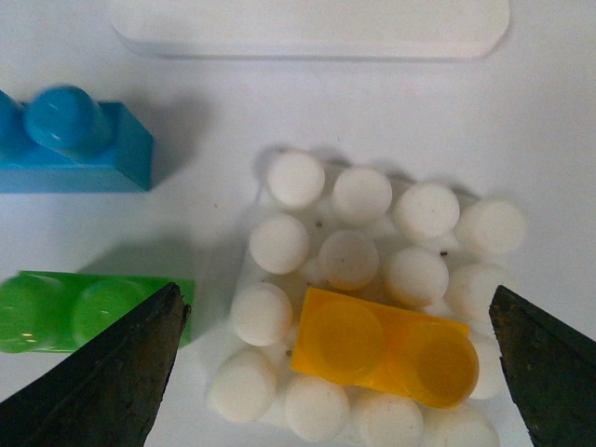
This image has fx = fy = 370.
1. If you measured straight from the blue brick @ 75,140 to the yellow block @ 382,347 with a ruler, what would you get?
distance from the blue brick @ 75,140 to the yellow block @ 382,347 is roughly 13.8 cm
2. How far away does the surface at 196,72 sit from the point where this was shot?
The camera's distance to the surface at 196,72 comes out to 21.1 cm.
3. Check if the surface at 218,246 is closer to camera than the yellow block @ 382,347. (Y/N)
N
4. What is the distance between the camera and the blue brick @ 75,140?
The camera sees the blue brick @ 75,140 at a depth of 14.2 cm.
5. Where along the depth axis is the surface at 160,107, counting from the camera?
The depth of the surface at 160,107 is 20.5 cm.
6. What's the depth of the surface at 321,43 in this frame?
The distance between the lens and the surface at 321,43 is 20.2 cm.
7. Let me know the depth of the surface at 434,55.
The camera's distance to the surface at 434,55 comes out to 20.7 cm.
8. I want to know how far the surface at 155,20 is from the camera.
The z-distance from the camera to the surface at 155,20 is 19.8 cm.
